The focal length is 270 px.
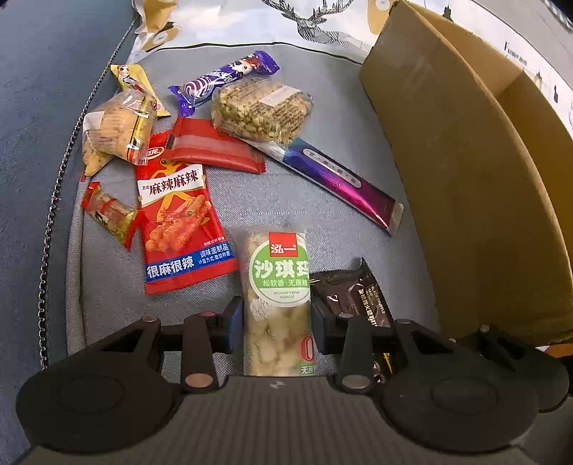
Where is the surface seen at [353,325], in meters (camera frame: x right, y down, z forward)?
(0.028, 0.032, 0.093)

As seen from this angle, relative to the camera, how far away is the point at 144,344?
0.239ft

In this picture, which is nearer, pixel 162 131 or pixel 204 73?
pixel 162 131

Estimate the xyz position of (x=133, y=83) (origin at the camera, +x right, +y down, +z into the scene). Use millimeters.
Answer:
(-148, -159, 207)

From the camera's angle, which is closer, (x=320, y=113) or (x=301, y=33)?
(x=320, y=113)

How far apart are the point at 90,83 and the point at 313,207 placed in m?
0.248

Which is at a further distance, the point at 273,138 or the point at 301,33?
the point at 301,33

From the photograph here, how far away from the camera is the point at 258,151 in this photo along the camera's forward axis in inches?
8.40

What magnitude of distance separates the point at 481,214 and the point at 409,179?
0.093 metres

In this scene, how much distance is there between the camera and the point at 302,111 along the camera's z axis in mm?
208

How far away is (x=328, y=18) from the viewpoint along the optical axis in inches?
13.60

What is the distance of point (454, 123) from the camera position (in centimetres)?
16.0

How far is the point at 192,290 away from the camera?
175 millimetres

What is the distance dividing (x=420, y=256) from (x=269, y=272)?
14.8 cm

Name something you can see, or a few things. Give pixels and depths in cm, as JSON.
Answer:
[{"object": "gray cushion", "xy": [322, 222], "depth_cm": 20.8}, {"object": "green-label snack", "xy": [279, 293], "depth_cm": 14.0}]

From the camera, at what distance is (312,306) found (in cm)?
13.4

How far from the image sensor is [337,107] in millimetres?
260

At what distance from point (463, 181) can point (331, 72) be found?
8.52 inches
